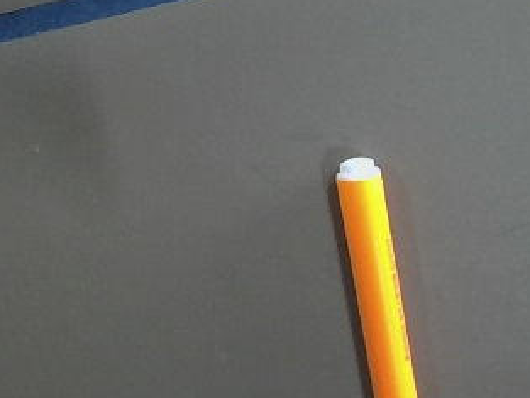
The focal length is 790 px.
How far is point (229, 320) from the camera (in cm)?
29.2
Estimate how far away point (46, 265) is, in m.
0.289
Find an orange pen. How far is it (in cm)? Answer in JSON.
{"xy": [361, 195], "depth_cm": 27.9}
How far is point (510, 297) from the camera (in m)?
0.294
